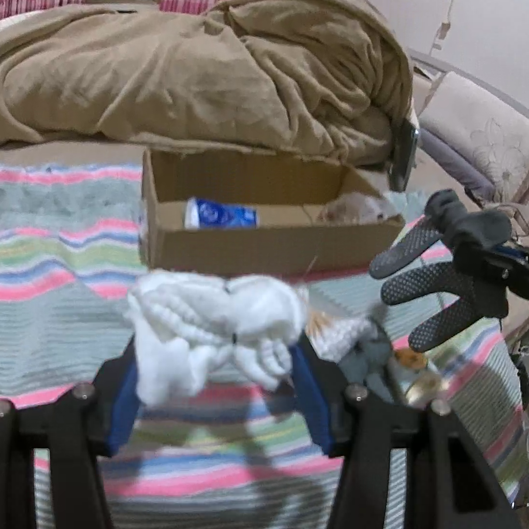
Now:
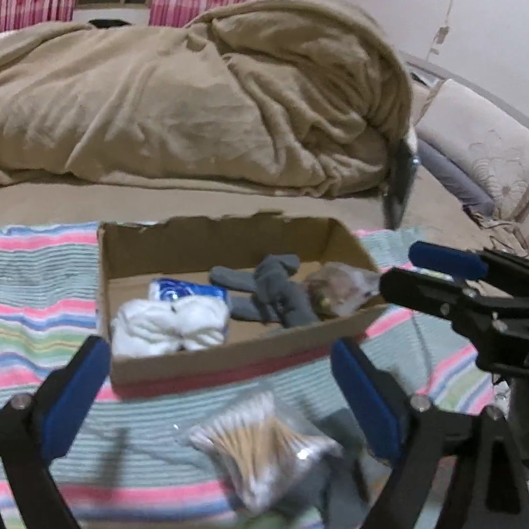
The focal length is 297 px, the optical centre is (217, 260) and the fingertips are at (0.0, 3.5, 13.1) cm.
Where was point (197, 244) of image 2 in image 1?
[229, 177]
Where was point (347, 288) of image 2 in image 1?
[362, 209]
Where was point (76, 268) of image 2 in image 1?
[114, 197]
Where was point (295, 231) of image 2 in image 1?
[313, 168]
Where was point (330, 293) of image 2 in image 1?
[348, 214]
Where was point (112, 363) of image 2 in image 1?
[163, 235]
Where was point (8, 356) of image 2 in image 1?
[46, 263]
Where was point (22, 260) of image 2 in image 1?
[61, 192]
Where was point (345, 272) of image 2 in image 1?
[360, 198]
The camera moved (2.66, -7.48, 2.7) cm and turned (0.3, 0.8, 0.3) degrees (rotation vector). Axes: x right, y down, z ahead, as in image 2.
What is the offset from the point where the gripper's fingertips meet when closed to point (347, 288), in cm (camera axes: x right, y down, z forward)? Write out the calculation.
In image 1: (362, 209)
Lens distortion: too large to triangulate
Depth by eye ≈ 24.6 cm
Right of the camera ≈ 11.6 cm
Down from the camera ≈ 2.5 cm
From the fingertips = (right, down, depth) − fingertips = (11.6, 2.5, 24.6) − (0.0, 3.5, 13.1) = (11.6, -1.0, 11.5) cm
Between the fingers? no
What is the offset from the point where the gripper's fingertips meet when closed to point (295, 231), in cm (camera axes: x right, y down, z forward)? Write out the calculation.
In image 1: (313, 168)
Lens distortion: too large to triangulate
Depth by eye ≈ 31.0 cm
Right of the camera ≈ 8.3 cm
Down from the camera ≈ -3.1 cm
From the fingertips = (right, down, depth) − fingertips = (8.3, -3.1, 31.0) − (0.0, 3.5, 13.1) = (8.3, -6.6, 17.9) cm
Between the fingers? no
